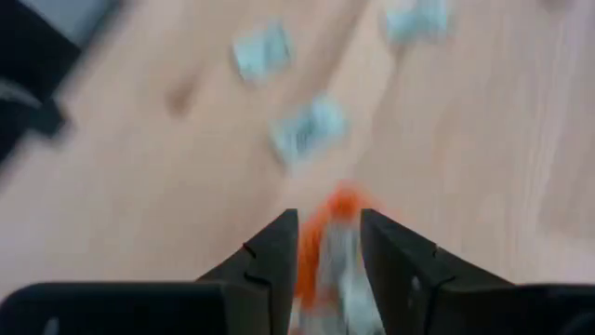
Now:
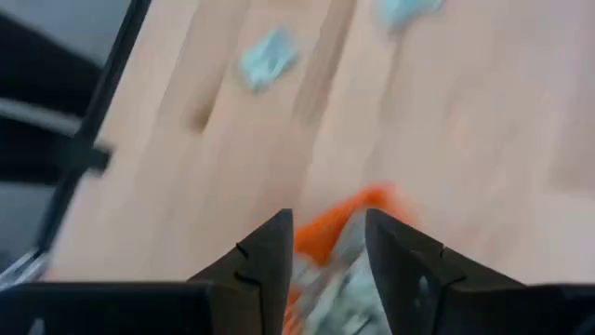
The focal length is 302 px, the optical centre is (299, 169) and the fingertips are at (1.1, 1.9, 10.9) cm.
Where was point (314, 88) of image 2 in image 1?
[308, 89]
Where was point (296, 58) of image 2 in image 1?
[292, 56]
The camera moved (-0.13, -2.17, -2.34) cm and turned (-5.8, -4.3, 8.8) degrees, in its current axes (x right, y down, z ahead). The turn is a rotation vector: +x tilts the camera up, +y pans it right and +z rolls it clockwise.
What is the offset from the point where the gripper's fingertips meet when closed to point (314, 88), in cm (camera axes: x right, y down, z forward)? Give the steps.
In image 1: (308, 89)
Lens distortion: small
Corrected for the turn = (308, 89) rotated by (5.8, 4.3, -8.8) degrees = (316, 53)
Disparity in y = 53 - 88 = -35 px
Pixels from centre = 53 - 169 = -116 px
Depth = (focal length * move down - pixels from centre * move ahead) / disparity = (302 * (-2.17) - (-116) * (-2.34)) / (-35) = (-655.34 - 271.44) / (-35) = -926.78 / (-35) = 26.5 cm
Right of the camera = (x - centre x) * depth / focal length = (314 - 299) * 26.5 / 302 = 1.3 cm
Down from the camera = (y - centre y) * depth / focal length = (88 - 169) * 26.5 / 302 = -7.1 cm
From the fingertips = (right, down, depth) - fingertips = (1.3, -7.1, 26.5) - (1.1, 1.9, 10.9) = (0.2, -9.0, 15.6) cm
Between the fingers? no
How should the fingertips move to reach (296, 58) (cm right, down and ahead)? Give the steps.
In image 1: (292, 56)
Lens distortion: small
Corrected for the turn = (292, 56) rotated by (5.8, 4.3, -8.8) degrees = (294, 21)
Disparity in y = 21 - 58 = -37 px
Pixels from centre = 21 - 169 = -148 px
Depth = (focal length * move down - pixels from centre * move ahead) / disparity = (302 * (-2.17) - (-148) * (-2.34)) / (-37) = (-655.34 - 346.32) / (-37) = -1001.66 / (-37) = 27.1 cm
Right of the camera = (x - centre x) * depth / focal length = (296 - 299) * 27.1 / 302 = -0.3 cm
Down from the camera = (y - centre y) * depth / focal length = (58 - 169) * 27.1 / 302 = -10.0 cm
From the fingertips = (right, down, depth) - fingertips = (-0.3, -10.0, 27.1) - (1.1, 1.9, 10.9) = (-1.4, -11.9, 16.2) cm
Between the fingers? no
